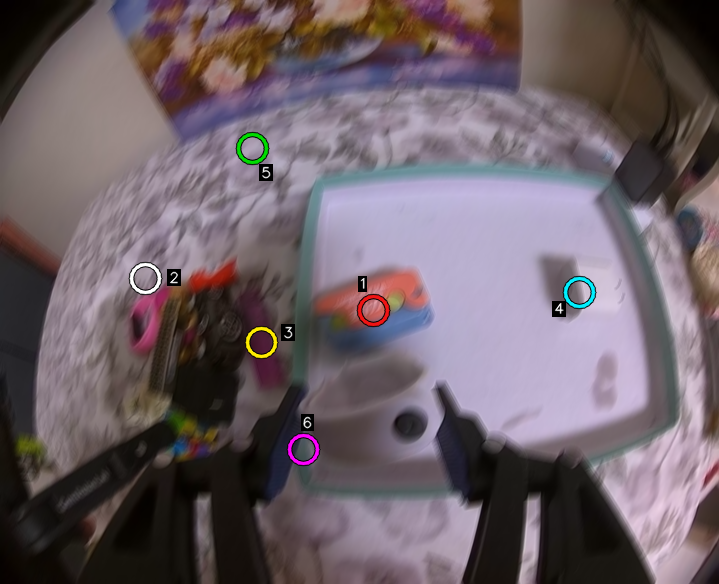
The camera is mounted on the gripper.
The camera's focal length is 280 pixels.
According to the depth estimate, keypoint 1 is 6.8 in from the camera.
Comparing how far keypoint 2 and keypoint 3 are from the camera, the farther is keypoint 2.
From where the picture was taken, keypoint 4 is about 5.7 in away.
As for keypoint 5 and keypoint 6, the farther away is keypoint 5.
